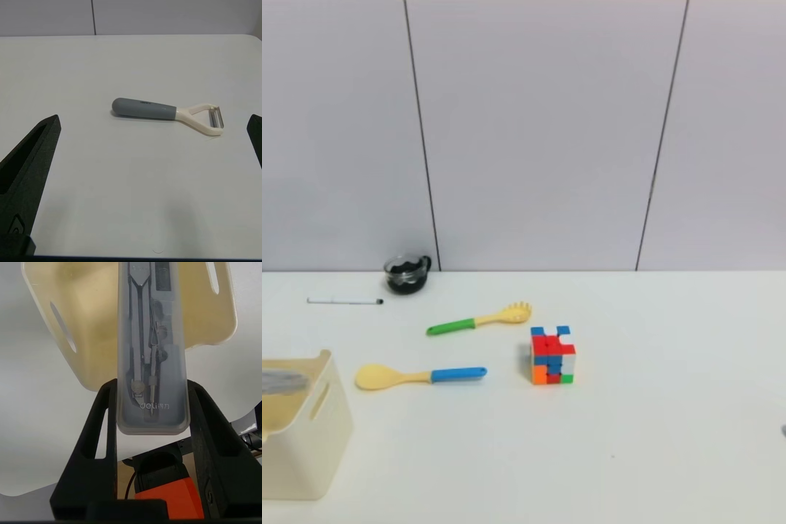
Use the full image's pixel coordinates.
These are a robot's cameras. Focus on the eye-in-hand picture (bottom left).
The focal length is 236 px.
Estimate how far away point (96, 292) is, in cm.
26.4
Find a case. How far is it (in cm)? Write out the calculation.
Pixel: (151, 335)
Opposite edges: (118, 348), (184, 348)
Apparent size = 184 - 118 = 66 px
Real size ≈ 3.3 cm
Depth = focal length * real size / apparent size = 236 * 3.3 / 66 = 11.8 cm
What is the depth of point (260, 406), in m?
0.483
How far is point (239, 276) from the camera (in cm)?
26.7
